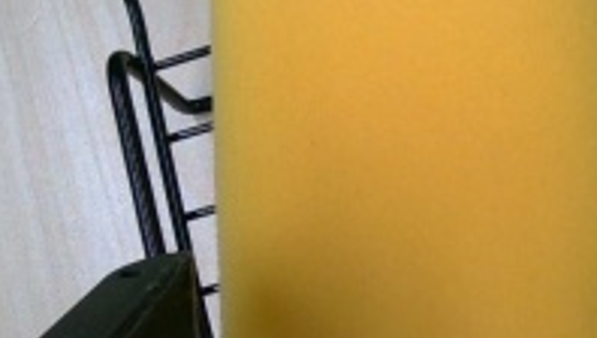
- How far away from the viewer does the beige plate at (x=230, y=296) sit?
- Not in this picture.
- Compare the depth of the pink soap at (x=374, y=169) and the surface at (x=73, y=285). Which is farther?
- Not found.
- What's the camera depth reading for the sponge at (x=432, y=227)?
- 10.2 cm.
